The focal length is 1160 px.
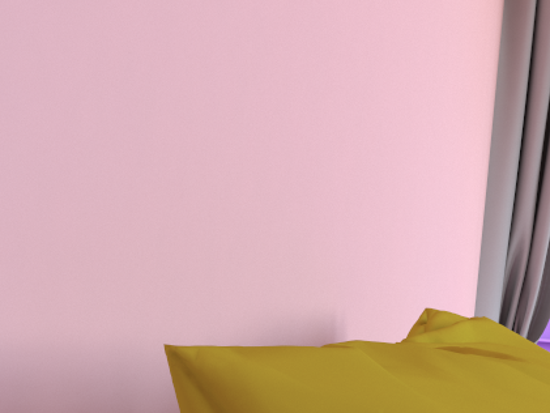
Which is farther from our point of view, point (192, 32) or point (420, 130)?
point (420, 130)

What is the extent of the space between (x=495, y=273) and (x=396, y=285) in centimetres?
170

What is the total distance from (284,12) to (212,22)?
239 mm

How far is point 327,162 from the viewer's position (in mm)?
1498

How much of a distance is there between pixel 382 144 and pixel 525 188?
2052 millimetres

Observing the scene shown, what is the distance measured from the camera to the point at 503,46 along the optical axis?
393 cm

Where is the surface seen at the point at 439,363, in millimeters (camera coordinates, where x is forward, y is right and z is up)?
(764, 110, -105)

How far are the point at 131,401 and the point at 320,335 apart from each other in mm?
657

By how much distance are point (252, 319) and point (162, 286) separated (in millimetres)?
274

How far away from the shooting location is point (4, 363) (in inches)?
27.2

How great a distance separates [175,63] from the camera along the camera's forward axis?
37.3 inches

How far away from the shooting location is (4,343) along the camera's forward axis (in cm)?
69

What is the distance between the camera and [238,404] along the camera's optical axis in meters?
0.61

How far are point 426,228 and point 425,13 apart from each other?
1.53ft

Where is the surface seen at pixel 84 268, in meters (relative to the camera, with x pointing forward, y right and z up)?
(0.79, -0.13, -0.04)

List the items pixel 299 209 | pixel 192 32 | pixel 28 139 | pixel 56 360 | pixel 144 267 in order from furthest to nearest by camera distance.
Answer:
pixel 299 209 → pixel 192 32 → pixel 144 267 → pixel 56 360 → pixel 28 139

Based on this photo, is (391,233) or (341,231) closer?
(341,231)

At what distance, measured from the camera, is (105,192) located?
0.82 meters

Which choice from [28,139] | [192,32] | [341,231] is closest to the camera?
[28,139]

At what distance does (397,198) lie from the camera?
2.06m

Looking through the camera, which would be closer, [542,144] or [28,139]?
[28,139]

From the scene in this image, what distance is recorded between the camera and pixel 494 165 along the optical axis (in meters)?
3.83

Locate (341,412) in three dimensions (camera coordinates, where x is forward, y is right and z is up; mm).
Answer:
(624, 36, -112)
